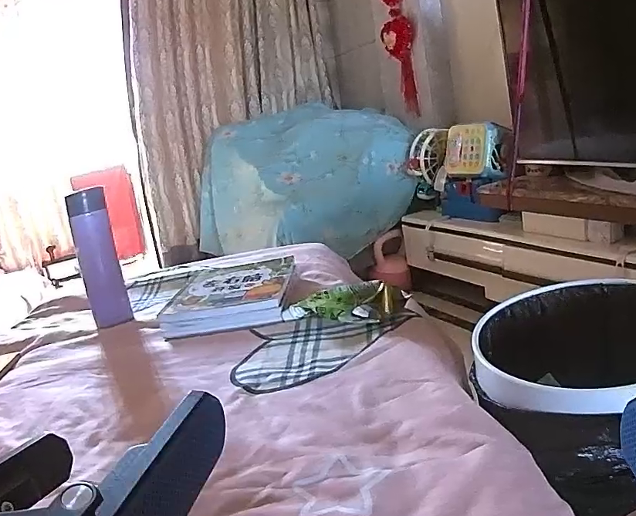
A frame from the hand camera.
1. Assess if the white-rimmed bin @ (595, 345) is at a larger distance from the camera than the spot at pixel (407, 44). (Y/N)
N.
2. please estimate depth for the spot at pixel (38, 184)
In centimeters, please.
Around 285.3cm.
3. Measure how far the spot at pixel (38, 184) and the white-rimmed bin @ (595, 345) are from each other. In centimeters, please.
Around 335.7cm.
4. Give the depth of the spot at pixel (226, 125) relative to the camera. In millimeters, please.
Around 2350mm.
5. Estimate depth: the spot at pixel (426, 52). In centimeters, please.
Around 173.4cm.
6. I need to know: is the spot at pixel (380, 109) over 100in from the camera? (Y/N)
N.
